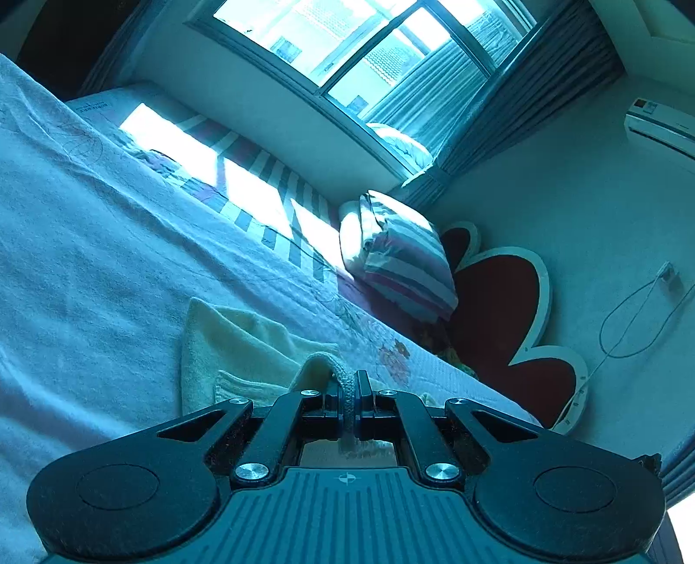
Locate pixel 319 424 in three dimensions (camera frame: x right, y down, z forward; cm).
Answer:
(-0.8, 4.0, 9.7)

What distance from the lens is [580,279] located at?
3.881ft

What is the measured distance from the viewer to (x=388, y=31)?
1.325m

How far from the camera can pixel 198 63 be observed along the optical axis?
123.8 cm

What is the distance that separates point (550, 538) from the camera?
3.5 cm

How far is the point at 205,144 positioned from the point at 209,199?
0.489m

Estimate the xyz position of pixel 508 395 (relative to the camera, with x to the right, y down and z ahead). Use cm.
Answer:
(66.2, 39.4, 116.1)

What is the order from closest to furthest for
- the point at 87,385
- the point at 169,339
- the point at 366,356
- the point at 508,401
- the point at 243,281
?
the point at 87,385 < the point at 169,339 < the point at 243,281 < the point at 366,356 < the point at 508,401

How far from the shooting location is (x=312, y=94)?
1.492m

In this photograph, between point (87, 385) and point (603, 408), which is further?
point (603, 408)

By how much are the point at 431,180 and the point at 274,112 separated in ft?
3.185

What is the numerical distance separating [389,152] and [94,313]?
74.17 inches

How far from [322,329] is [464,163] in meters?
1.778

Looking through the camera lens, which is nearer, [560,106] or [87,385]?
[87,385]

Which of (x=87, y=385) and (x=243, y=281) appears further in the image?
(x=243, y=281)

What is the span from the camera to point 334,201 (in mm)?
1880

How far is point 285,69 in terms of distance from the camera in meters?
1.394

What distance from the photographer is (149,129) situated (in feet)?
3.002

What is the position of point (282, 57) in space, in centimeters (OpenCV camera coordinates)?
(-35.8, -136.3, 143.0)

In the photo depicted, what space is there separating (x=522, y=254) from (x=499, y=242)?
258 millimetres

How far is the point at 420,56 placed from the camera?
76.24 inches

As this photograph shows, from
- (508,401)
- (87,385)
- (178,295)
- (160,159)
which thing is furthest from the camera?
(160,159)

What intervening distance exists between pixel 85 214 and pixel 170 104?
149.7 centimetres
